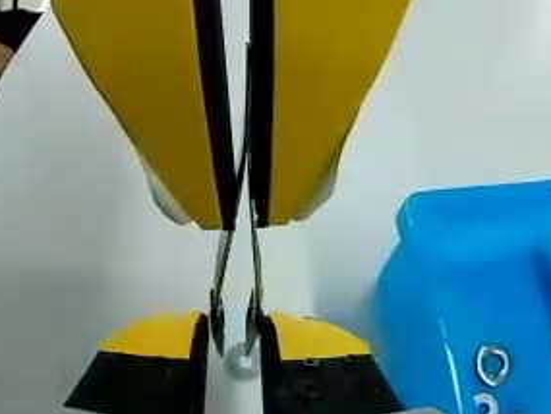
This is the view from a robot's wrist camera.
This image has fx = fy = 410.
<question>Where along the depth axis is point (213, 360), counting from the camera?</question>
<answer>Approximately 6.0 in</answer>
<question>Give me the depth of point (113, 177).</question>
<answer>Approximately 7.9 in</answer>
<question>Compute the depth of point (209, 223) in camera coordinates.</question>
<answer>Approximately 2.8 in</answer>
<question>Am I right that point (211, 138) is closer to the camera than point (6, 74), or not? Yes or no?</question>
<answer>Yes</answer>
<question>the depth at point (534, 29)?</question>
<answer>Approximately 14.3 in</answer>
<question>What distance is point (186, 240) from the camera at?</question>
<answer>Approximately 7.2 in</answer>
